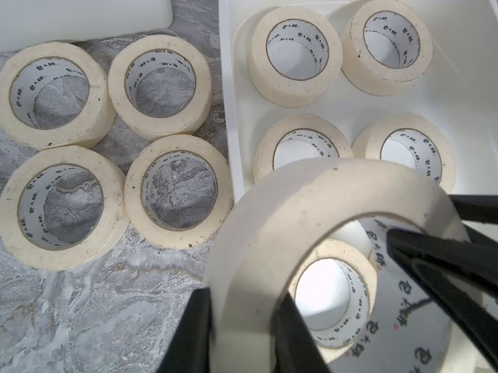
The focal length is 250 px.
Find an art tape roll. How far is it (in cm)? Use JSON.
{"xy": [296, 46], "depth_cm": 35.0}
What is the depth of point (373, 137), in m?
0.294
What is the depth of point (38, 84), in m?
0.294
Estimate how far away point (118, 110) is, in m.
0.271
